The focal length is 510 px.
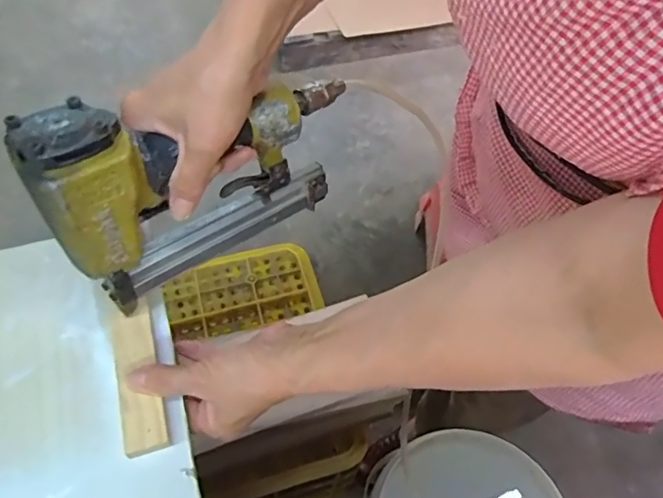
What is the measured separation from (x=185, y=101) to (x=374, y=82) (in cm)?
145.7

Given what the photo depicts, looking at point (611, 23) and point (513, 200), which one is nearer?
point (611, 23)

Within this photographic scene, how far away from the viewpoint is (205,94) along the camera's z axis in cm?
32.1

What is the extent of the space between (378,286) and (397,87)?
82.3 centimetres

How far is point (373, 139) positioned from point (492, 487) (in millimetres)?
1098

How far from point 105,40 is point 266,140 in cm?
170.8

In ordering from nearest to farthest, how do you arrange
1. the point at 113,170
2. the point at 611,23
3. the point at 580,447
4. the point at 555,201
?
the point at 611,23, the point at 113,170, the point at 555,201, the point at 580,447

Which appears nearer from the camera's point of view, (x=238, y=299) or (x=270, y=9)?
(x=270, y=9)

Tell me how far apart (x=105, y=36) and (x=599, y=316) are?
197.1cm

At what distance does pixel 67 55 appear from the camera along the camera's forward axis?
1726 mm

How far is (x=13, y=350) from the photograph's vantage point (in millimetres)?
413

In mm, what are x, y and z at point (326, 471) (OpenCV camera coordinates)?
(-8, 332, 765)

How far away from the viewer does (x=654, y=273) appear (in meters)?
0.192

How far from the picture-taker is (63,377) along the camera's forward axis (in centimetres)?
40.5

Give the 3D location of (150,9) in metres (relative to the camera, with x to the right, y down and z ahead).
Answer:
(-0.655, -0.867, 1.855)

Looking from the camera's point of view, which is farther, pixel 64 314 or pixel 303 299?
pixel 303 299

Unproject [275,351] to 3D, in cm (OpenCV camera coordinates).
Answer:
(-4.0, 7.4, 37.1)

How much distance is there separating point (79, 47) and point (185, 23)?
0.367m

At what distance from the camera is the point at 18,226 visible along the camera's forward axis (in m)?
1.369

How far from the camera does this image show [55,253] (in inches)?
18.07

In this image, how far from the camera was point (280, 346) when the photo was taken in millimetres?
372

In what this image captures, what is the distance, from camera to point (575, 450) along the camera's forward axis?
3.714 feet

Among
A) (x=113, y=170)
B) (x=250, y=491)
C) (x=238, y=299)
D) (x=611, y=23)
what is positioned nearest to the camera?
(x=611, y=23)
